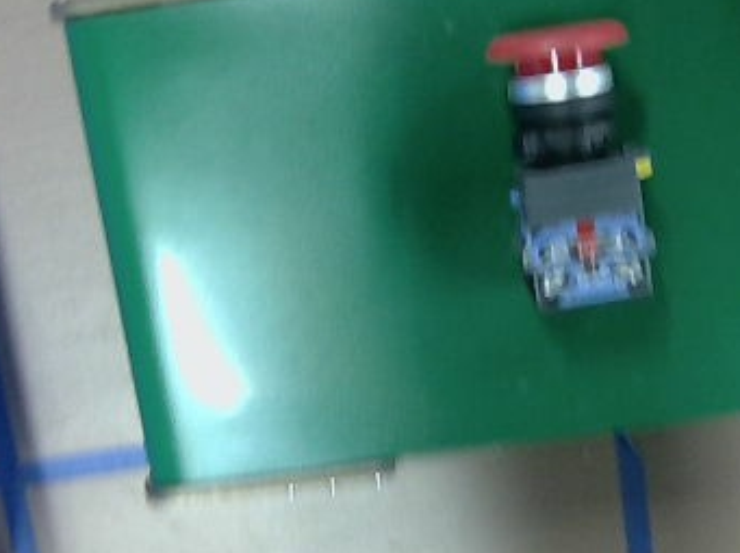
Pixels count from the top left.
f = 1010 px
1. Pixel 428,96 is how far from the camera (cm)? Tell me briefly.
Pixel 428,96 sits 30.1 centimetres from the camera.
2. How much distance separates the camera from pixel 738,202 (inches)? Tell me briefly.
From the viewpoint of this photo, pixel 738,202 is 11.9 inches away.
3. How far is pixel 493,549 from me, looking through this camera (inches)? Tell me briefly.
From the lens, pixel 493,549 is about 15.6 inches away.
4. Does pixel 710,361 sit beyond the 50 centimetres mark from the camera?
No
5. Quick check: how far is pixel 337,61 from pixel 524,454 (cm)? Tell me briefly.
The distance from pixel 337,61 to pixel 524,454 is 17.4 centimetres.
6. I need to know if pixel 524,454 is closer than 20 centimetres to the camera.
No
